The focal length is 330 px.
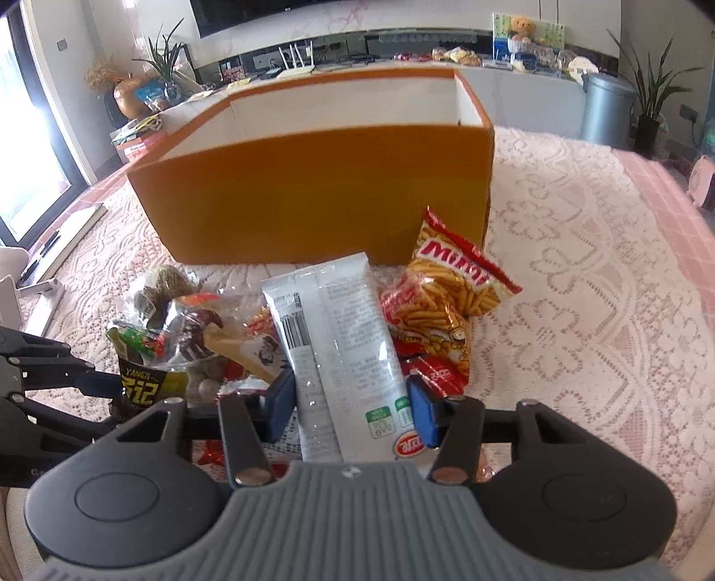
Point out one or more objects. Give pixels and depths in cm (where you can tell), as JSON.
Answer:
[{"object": "lace-covered pink table", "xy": [581, 291]}, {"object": "grey bin", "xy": [608, 107], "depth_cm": 91.6}, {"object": "yellow stick-snack bag", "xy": [452, 286], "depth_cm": 18.1}]

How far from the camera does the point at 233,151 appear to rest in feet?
0.651

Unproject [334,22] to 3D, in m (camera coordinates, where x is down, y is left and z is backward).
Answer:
(-1.474, 0.110, -1.301)

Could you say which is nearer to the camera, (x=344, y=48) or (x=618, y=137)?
(x=618, y=137)

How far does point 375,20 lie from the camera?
4.128 ft

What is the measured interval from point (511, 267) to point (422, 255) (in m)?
0.097

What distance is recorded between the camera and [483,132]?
166 millimetres

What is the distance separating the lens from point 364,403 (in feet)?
0.414

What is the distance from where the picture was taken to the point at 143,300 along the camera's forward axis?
23.3cm

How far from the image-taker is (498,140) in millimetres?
395

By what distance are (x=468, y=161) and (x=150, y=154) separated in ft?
0.908

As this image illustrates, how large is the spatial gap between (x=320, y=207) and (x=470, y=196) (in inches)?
4.03

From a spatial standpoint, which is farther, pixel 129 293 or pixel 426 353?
pixel 129 293

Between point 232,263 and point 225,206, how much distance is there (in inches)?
2.56

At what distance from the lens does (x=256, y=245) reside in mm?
267

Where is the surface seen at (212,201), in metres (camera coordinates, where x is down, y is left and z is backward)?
(-0.079, 0.111, -0.235)

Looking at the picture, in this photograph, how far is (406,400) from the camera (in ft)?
0.413

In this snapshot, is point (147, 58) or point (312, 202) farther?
point (147, 58)
